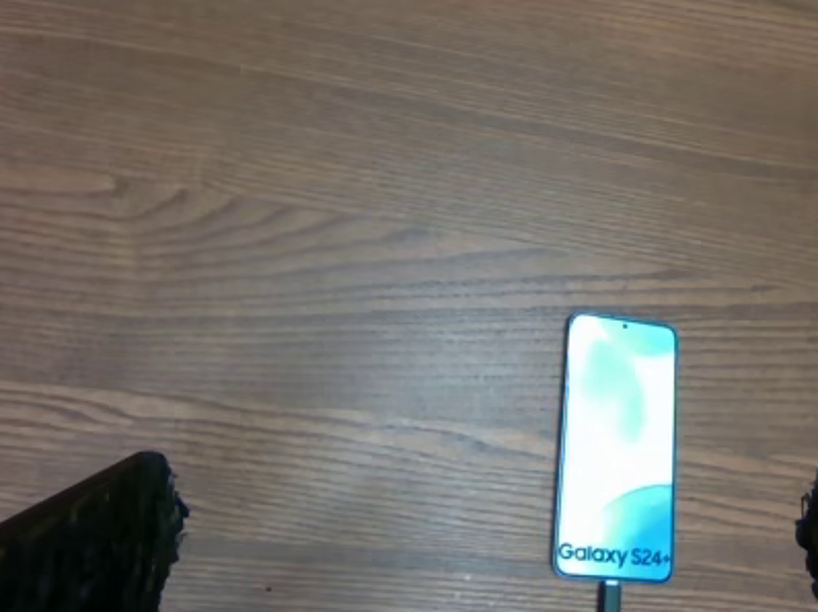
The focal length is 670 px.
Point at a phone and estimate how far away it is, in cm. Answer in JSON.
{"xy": [615, 493], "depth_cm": 40.8}
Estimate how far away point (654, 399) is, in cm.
43.1
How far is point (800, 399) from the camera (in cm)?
46.7
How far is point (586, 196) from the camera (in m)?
0.472
